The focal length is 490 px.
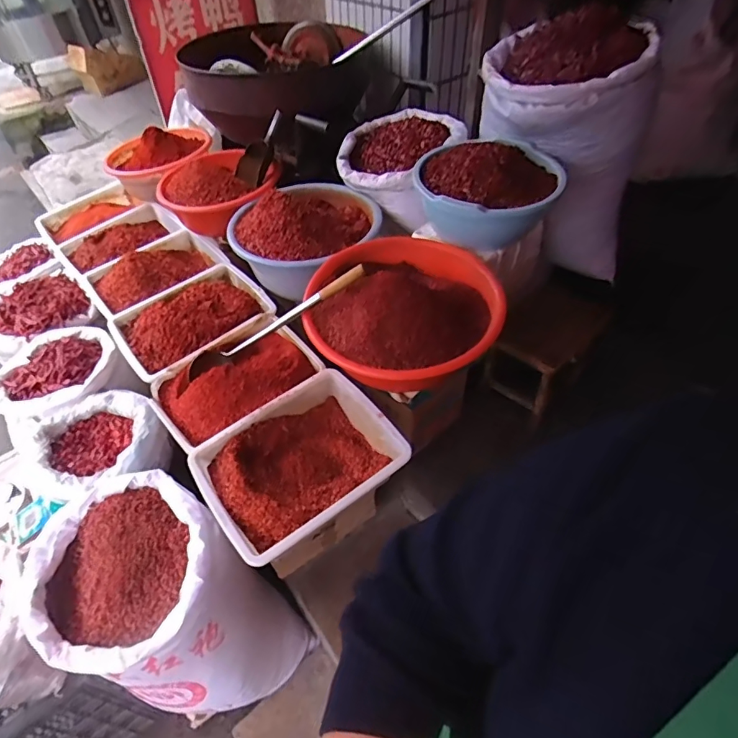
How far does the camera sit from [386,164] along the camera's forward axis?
1.43m

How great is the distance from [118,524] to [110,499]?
0.323ft

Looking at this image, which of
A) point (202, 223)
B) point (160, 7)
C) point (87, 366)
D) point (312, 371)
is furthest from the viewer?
point (160, 7)

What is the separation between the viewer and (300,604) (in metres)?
1.31

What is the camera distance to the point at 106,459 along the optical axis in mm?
1167

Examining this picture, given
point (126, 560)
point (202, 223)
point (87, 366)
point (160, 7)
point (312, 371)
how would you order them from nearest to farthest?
point (126, 560) → point (312, 371) → point (87, 366) → point (202, 223) → point (160, 7)

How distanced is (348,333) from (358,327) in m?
0.04

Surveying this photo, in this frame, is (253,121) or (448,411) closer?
(448,411)

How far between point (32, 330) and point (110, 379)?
0.34 meters

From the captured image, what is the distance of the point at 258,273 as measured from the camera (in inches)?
53.84

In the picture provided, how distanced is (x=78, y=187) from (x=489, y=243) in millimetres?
2221

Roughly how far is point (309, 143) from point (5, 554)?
1.44m

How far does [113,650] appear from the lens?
2.756 ft

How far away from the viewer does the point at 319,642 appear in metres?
1.32

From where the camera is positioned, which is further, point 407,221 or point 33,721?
point 407,221

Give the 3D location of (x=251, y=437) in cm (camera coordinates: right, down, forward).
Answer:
(-26.7, 15.6, 108.5)

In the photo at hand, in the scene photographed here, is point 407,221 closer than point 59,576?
No

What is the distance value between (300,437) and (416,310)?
0.41 m

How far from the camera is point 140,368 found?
47.51 inches

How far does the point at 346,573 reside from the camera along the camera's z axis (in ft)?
4.30

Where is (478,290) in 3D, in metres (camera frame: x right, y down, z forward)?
(0.259, -0.187, 1.185)

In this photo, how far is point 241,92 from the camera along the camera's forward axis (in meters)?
1.52

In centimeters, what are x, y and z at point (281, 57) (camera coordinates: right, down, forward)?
(-30.1, -105.8, 166.8)
